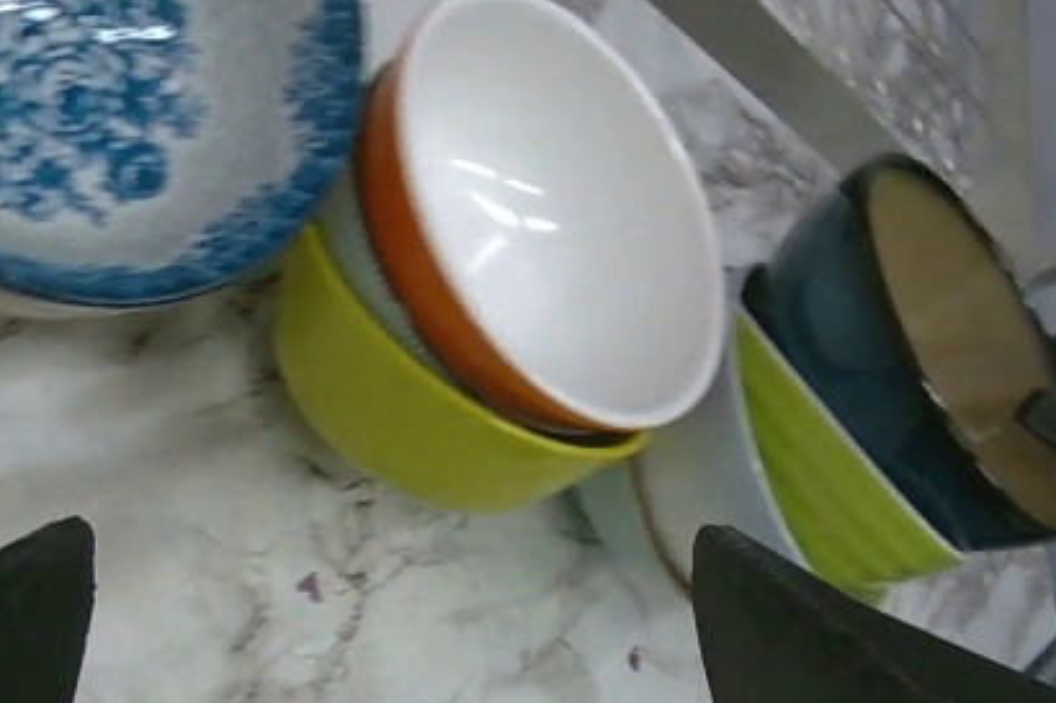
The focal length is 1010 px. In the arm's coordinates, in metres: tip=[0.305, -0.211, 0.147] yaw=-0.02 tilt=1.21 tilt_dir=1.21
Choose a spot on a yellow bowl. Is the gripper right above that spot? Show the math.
Yellow bowl: at (385, 413)
Where the gripper would land: (52, 580)
Gap right in the image ≈ 0.052 m
Gap up in the image ≈ 0.038 m
Image right, in the arm's axes = (cos(yaw), sin(yaw)) = (cos(-0.02), sin(-0.02)) = (1.000, -0.020)
Image up, in the arm's axes = (-sin(yaw), cos(yaw)) = (0.020, 1.000)
Move = gap right * image right + gap up * image up = 0.052 * (1.000, -0.020) + 0.038 * (0.020, 1.000) = (0.053, 0.037) m
Goal = tip + move = (0.305, -0.211) + (0.053, 0.037) = (0.358, -0.174) m
Distance to move = sqrt(0.053^2 + 0.037^2) = 0.065 m
Lined up (within 0.02 m)? 0.065 >= 0.02, so no
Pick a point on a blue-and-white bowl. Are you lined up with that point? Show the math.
Blue-and-white bowl: at (52, 21)
Where the gripper would land: (52, 580)
Gap right in the image ≈ -0.025 m
Gap up in the image ≈ 0.120 m
Image right, in the arm's axes = (cos(yaw), sin(yaw)) = (cos(-0.02), sin(-0.02)) = (1.000, -0.020)
Image up, in the arm's axes = (-sin(yaw), cos(yaw)) = (0.020, 1.000)
Move = gap right * image right + gap up * image up = -0.025 * (1.000, -0.020) + 0.120 * (0.020, 1.000) = (-0.023, 0.120) m
Goal = tip + move = (0.305, -0.211) + (-0.023, 0.120) = (0.282, -0.091) m
Distance to move = sqrt((-0.023)^2 + 0.120^2) = 0.122 m
Lined up (within 0.02 m)? 0.122 >= 0.02, so no
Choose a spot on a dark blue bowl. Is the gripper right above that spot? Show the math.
Dark blue bowl: at (951, 444)
Where the gripper would land: (52, 580)
Gap right in the image ≈ 0.168 m
Gap up in the image ≈ 0.033 m
Image right, in the arm's axes = (cos(yaw), sin(yaw)) = (cos(-0.02), sin(-0.02)) = (1.000, -0.020)
Image up, in the arm's axes = (-sin(yaw), cos(yaw)) = (0.020, 1.000)
Move = gap right * image right + gap up * image up = 0.168 * (1.000, -0.020) + 0.033 * (0.020, 1.000) = (0.169, 0.030) m
Goal = tip + move = (0.305, -0.211) + (0.169, 0.030) = (0.474, -0.181) m
Distance to move = sqrt(0.169^2 + 0.030^2) = 0.172 m
Lined up (within 0.02 m)? 0.172 >= 0.02, so no
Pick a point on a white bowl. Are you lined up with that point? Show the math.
White bowl: at (549, 176)
Where the gripper would land: (52, 580)
Gap right in the image ≈ 0.110 m
Gap up in the image ≈ 0.116 m
Image right, in the arm's axes = (cos(yaw), sin(yaw)) = (cos(-0.02), sin(-0.02)) = (1.000, -0.020)
Image up, in the arm's axes = (-sin(yaw), cos(yaw)) = (0.020, 1.000)
Move = gap right * image right + gap up * image up = 0.110 * (1.000, -0.020) + 0.116 * (0.020, 1.000) = (0.112, 0.114) m
Goal = tip + move = (0.305, -0.211) + (0.112, 0.114) = (0.417, -0.097) m
Distance to move = sqrt(0.112^2 + 0.114^2) = 0.160 m
Lined up (within 0.02 m)? 0.160 >= 0.02, so no
